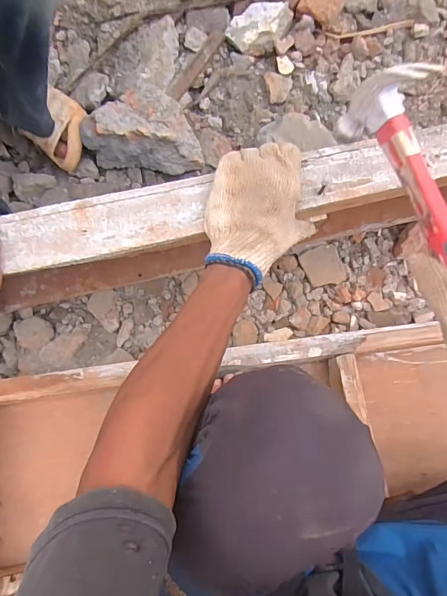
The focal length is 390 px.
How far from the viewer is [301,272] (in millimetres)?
788

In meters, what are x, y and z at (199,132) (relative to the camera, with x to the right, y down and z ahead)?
(-0.050, -0.342, 0.817)

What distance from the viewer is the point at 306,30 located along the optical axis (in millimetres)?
833

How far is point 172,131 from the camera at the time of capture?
0.708 metres

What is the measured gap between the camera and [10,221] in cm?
40.7

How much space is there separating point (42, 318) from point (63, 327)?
3.9 cm

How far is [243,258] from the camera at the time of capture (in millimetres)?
384

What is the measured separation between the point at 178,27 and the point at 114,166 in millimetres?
325

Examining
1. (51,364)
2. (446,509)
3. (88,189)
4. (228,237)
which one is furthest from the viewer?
(88,189)

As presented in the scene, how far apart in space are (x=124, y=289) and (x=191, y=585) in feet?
1.727

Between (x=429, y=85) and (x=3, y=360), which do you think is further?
(x=429, y=85)

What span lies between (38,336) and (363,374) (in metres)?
0.579

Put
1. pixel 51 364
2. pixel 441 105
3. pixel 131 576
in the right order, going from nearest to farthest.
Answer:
pixel 131 576, pixel 51 364, pixel 441 105

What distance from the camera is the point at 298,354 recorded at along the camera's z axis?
0.666 m

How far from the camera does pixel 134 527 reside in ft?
0.715

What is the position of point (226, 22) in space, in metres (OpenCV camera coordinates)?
(0.007, -0.576, 0.825)

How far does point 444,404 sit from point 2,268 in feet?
2.354

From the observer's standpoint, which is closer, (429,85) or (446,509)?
(446,509)

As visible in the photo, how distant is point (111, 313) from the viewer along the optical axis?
719 millimetres

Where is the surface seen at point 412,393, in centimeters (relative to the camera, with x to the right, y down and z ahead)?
(33.9, 17.1, 70.8)

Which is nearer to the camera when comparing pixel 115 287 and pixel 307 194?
pixel 307 194

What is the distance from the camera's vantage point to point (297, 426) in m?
0.224

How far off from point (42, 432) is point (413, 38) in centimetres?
108.5
